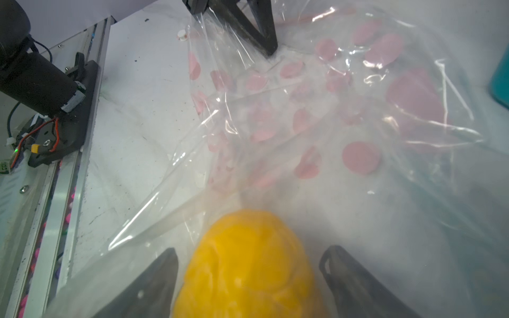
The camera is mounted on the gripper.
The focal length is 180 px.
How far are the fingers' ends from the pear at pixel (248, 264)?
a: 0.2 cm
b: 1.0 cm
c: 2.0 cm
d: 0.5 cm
c

